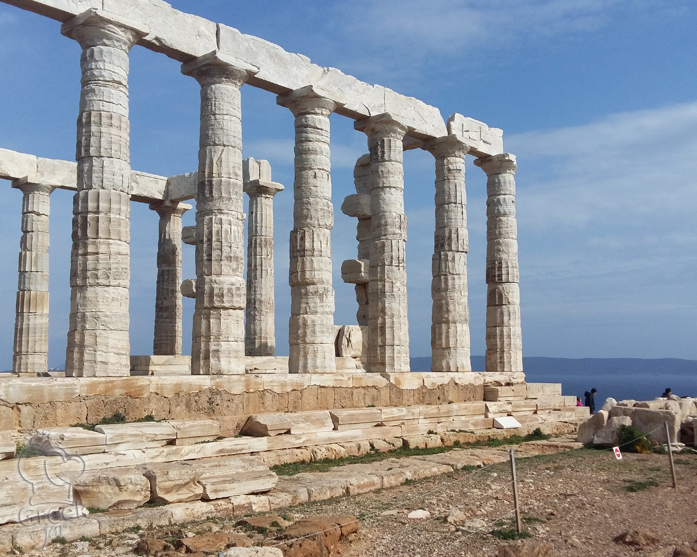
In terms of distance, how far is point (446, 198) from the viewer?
896 inches

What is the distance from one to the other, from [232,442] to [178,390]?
5.62ft

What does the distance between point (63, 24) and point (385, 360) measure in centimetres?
1142

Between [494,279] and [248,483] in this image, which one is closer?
[248,483]

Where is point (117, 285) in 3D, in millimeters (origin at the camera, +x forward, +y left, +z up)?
(15008, 4657, -136)

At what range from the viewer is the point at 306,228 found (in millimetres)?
18797

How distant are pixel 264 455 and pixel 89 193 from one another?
6.23m

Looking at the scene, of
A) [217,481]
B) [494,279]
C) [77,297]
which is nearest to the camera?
[217,481]

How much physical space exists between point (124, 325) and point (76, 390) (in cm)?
205

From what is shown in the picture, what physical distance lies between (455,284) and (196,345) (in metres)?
8.89

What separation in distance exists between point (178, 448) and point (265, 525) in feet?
12.6

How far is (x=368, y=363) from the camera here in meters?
20.7

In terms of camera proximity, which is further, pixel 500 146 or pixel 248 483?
pixel 500 146

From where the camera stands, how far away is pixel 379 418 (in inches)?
668

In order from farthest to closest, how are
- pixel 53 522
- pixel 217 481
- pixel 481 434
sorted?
pixel 481 434
pixel 217 481
pixel 53 522

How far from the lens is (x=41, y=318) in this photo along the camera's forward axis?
2356 centimetres

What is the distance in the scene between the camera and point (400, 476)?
42.4ft

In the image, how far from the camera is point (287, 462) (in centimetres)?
1423

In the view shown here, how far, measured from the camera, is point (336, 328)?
72.7 ft

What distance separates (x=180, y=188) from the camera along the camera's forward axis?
25.5 metres

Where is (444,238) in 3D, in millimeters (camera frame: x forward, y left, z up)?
(22672, -2916, 1229)

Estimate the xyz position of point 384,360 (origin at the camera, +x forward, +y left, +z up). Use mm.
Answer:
(20500, -979, -2277)

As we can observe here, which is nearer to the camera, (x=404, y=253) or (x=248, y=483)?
(x=248, y=483)
